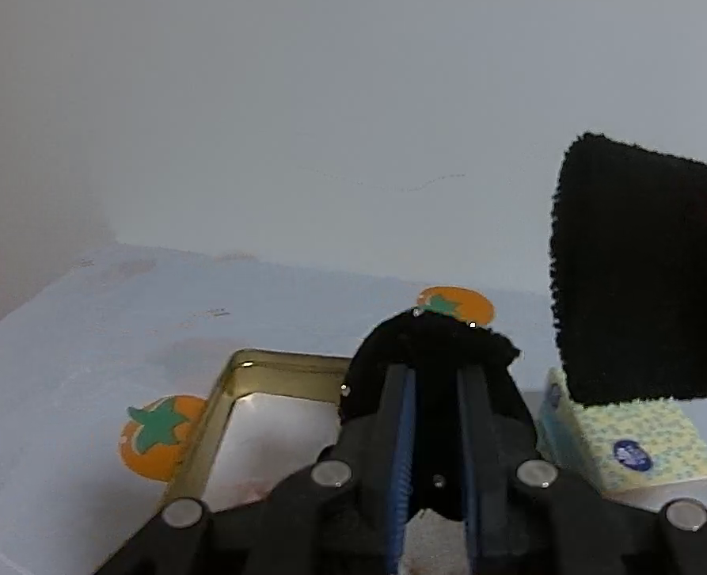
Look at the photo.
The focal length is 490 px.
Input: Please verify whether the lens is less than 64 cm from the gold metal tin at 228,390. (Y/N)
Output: Y.
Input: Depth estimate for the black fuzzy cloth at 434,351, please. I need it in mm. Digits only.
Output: 123
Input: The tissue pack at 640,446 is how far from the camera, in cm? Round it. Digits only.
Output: 23
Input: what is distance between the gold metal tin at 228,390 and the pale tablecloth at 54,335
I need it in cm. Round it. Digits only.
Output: 21
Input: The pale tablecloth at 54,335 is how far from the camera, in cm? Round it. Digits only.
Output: 38
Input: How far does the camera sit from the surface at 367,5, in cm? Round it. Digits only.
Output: 44
